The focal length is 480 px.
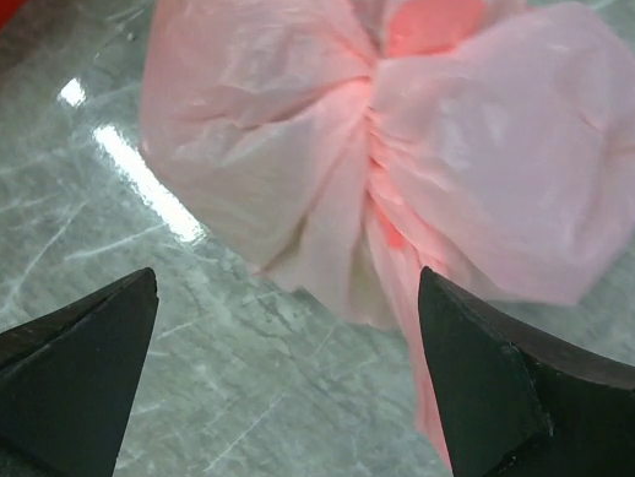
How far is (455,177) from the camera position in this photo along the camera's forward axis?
19.4 centimetres

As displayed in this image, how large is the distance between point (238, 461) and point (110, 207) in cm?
21.2

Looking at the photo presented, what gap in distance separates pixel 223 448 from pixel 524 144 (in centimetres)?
29.8

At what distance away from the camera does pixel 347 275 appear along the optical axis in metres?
0.241

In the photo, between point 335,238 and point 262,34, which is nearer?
point 262,34

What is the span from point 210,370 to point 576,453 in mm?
322

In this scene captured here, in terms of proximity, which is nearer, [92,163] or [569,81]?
[569,81]

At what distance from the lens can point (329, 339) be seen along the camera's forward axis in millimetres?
350

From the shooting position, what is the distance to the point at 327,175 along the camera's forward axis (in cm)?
21.2

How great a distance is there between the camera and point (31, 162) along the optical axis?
35.7 cm

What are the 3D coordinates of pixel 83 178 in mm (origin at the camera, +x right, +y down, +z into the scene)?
(-177, -45, 355)

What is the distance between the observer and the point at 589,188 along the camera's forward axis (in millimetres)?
206

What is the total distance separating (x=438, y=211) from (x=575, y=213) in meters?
0.057

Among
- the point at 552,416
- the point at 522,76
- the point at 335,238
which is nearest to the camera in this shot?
the point at 552,416

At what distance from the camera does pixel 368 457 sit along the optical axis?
35.4 centimetres

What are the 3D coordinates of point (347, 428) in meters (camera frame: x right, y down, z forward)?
(0.021, 0.137, 0.354)

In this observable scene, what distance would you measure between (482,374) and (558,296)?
0.449ft

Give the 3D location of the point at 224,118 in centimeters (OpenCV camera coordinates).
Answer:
(-4.0, -5.2, 20.7)

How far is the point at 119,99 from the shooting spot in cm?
34.9

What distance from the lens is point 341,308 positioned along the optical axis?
0.853 ft

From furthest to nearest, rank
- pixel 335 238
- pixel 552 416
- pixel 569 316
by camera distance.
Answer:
1. pixel 569 316
2. pixel 335 238
3. pixel 552 416

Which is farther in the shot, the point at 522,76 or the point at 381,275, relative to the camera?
the point at 381,275

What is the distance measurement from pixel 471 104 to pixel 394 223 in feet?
0.197
